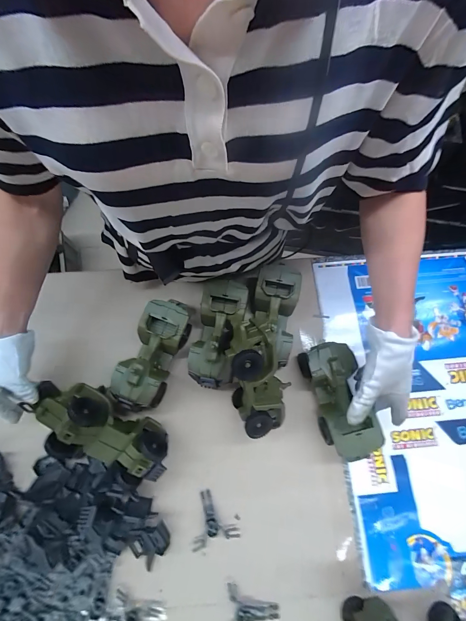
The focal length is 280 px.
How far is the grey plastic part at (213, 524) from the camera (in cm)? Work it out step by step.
Edges: (202, 490), (202, 549)
Physical span ~ 9.6 cm
Span in the image = 549 - 490 = 59 px
Distance from the camera = focal length * physical span / span in the image = 280 * 9.6 / 59 = 45.6 cm
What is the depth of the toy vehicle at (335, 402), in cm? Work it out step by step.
Edges: (318, 344), (361, 460)
Physical span ~ 20.6 cm
Span in the image = sqrt((361 - 318)**2 + (460 - 344)**2) = 124 px
Distance from the camera = focal length * physical span / span in the image = 280 * 20.6 / 124 = 46.5 cm
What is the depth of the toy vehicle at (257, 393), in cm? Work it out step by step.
Edges: (262, 334), (252, 438)
Physical span ~ 16.2 cm
Span in the image = sqrt((262 - 252)**2 + (438 - 334)**2) = 104 px
Distance from the camera = focal length * physical span / span in the image = 280 * 16.2 / 104 = 43.6 cm
